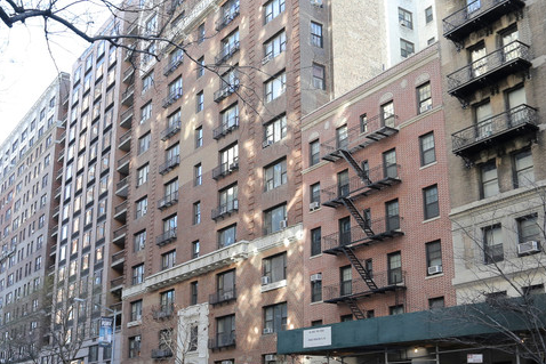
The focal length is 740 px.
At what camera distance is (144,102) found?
68534 mm

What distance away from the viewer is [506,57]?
3270 centimetres

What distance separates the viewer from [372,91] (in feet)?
131

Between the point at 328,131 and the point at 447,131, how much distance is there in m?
8.92

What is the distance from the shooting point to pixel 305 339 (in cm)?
3577

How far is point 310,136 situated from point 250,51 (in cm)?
1033

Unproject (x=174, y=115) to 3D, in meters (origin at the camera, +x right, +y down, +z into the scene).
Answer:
(-8.37, -5.58, 61.47)

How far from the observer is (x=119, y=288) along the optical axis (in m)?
65.6

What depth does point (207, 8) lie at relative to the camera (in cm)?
5341

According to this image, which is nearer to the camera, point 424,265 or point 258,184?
point 424,265

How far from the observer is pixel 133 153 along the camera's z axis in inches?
2705

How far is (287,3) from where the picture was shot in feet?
159

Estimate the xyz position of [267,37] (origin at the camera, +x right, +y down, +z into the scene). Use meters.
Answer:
(-0.42, -9.76, 49.81)

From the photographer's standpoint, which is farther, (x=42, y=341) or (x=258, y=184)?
(x=42, y=341)

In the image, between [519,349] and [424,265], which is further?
[424,265]

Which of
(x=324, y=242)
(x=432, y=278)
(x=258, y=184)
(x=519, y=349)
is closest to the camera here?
(x=519, y=349)

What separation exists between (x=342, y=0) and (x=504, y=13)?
1785 cm

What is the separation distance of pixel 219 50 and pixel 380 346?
28161 millimetres

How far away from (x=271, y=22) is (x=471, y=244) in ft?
77.7

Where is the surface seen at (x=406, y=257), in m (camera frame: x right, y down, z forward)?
(6.21, 3.57, 35.72)

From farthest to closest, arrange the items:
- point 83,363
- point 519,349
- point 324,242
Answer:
point 83,363 → point 324,242 → point 519,349

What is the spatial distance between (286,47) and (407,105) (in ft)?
42.5

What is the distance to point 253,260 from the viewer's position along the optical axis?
4685 centimetres
